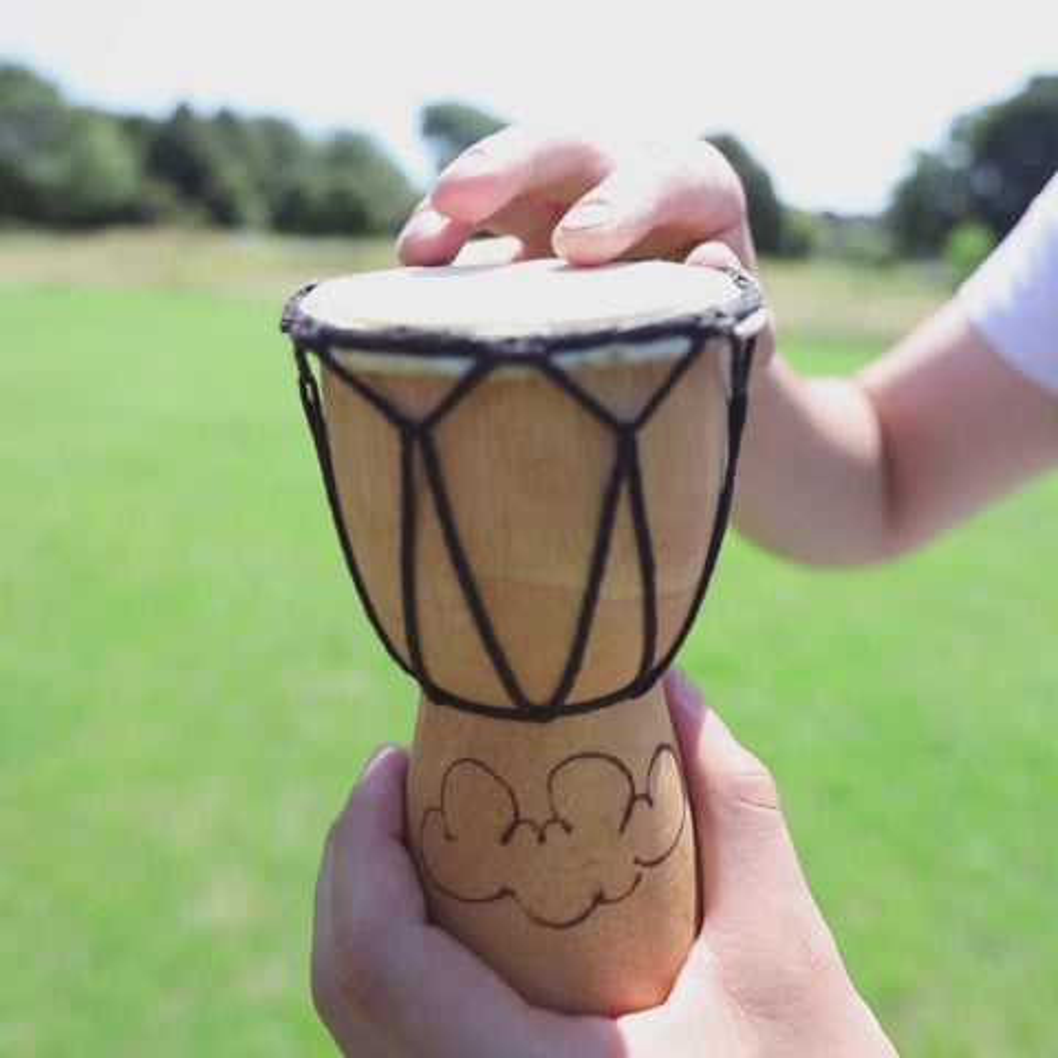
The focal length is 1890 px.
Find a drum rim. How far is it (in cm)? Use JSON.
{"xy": [523, 344], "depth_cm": 44.3}
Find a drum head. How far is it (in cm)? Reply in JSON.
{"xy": [516, 307], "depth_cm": 45.7}
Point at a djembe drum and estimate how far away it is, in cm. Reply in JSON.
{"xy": [541, 585], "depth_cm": 47.4}
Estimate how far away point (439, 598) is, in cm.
48.1
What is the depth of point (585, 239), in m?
0.497
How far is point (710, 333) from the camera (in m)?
0.459
